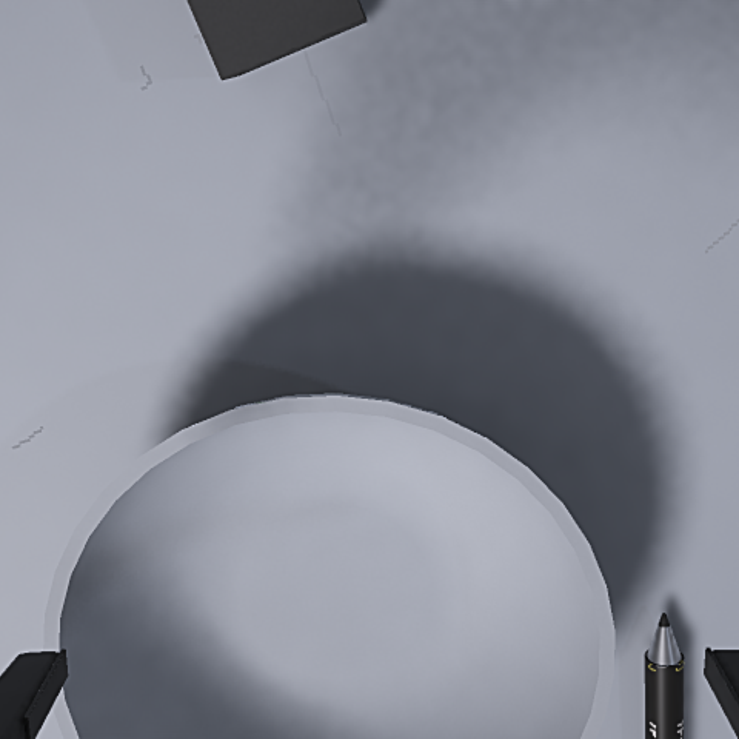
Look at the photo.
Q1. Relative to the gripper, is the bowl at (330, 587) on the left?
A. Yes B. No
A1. A.

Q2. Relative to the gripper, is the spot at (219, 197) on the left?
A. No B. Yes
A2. B.

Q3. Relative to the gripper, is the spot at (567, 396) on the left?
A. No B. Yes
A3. A.

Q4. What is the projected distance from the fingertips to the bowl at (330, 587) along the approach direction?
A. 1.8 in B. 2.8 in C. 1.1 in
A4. B.

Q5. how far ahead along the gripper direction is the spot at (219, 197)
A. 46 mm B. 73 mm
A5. B.

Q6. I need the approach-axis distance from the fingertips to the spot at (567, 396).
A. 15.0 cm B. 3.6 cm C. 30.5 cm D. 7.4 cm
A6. D.

